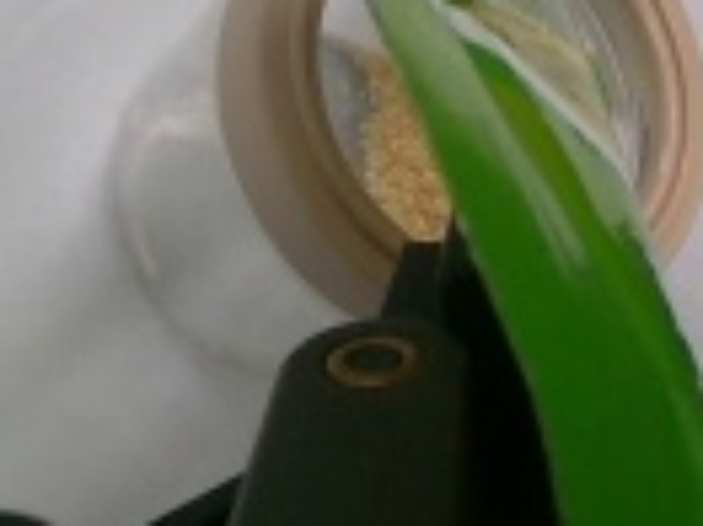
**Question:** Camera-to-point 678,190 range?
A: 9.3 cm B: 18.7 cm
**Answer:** B

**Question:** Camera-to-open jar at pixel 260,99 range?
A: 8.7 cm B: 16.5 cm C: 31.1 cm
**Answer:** B

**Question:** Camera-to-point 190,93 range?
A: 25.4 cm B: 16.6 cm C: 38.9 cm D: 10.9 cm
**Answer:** A

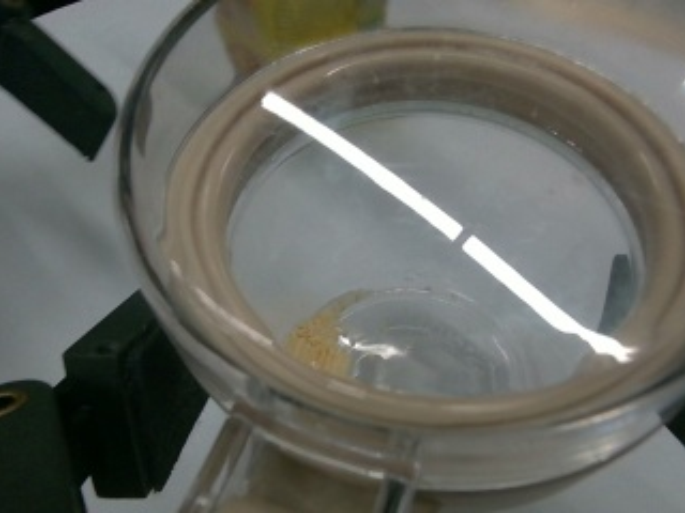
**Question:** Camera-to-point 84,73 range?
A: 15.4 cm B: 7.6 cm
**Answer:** A

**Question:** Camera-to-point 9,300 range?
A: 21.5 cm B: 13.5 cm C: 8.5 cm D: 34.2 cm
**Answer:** A

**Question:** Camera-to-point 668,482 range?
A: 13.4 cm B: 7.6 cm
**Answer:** A

